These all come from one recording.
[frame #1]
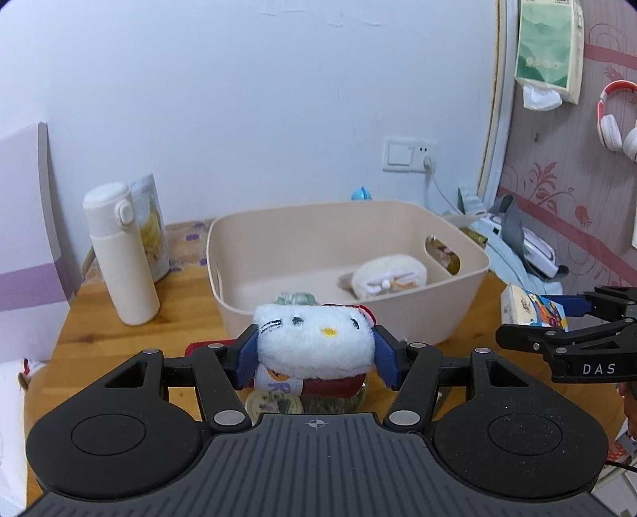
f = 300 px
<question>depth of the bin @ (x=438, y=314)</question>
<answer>11.1 inches.</answer>
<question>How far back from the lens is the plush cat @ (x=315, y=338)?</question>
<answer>5.1 inches.</answer>
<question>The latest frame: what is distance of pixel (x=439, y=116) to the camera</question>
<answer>27.0 inches.</answer>
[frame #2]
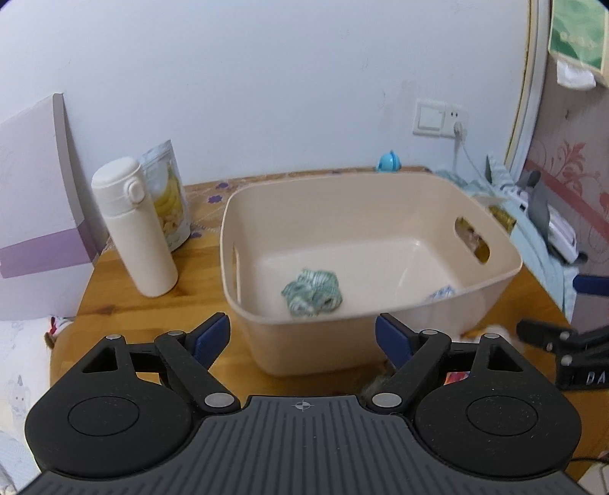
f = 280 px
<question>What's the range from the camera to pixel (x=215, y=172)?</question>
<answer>22.9 inches.</answer>
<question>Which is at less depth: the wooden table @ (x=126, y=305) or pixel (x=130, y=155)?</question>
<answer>The wooden table @ (x=126, y=305).</answer>
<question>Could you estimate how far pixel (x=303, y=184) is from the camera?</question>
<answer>13.4 inches.</answer>
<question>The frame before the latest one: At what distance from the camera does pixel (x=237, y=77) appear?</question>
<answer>19.5 inches.</answer>
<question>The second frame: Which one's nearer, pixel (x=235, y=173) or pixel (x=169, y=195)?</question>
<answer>Pixel (x=169, y=195).</answer>
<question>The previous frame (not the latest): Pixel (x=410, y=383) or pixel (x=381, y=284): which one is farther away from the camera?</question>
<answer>Pixel (x=381, y=284).</answer>
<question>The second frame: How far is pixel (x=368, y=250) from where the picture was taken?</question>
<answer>15.9 inches.</answer>
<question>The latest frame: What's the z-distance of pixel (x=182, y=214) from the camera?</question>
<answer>16.7 inches.</answer>
